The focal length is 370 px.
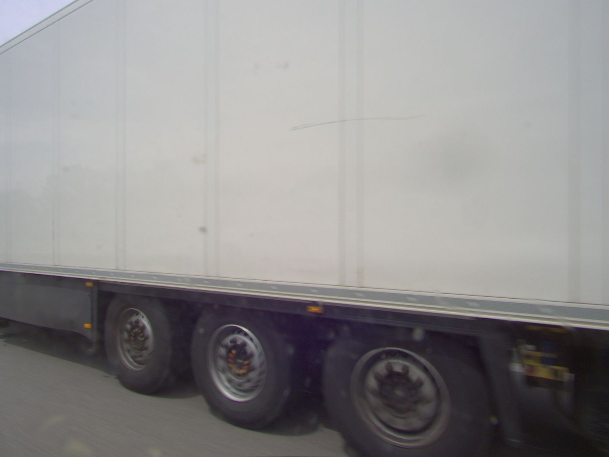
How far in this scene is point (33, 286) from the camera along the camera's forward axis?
4718 millimetres

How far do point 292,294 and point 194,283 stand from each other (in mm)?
961

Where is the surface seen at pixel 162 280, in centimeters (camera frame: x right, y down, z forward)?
(-126, 44, 327)

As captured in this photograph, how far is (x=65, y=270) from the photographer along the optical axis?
4.16 meters

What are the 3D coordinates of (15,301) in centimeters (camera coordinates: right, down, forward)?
(-476, 115, 595)

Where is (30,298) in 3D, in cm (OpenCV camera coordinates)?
(-346, 85, 457)

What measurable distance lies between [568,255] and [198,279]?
97.6 inches

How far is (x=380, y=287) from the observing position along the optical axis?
89.7 inches

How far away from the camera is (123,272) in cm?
359

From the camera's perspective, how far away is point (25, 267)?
4.63 m

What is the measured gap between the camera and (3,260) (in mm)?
4841

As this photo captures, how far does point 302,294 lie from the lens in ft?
8.35

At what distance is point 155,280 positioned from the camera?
10.8 feet

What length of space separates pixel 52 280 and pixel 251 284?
303 cm

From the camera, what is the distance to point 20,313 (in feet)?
16.7

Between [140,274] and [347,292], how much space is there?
82.7 inches
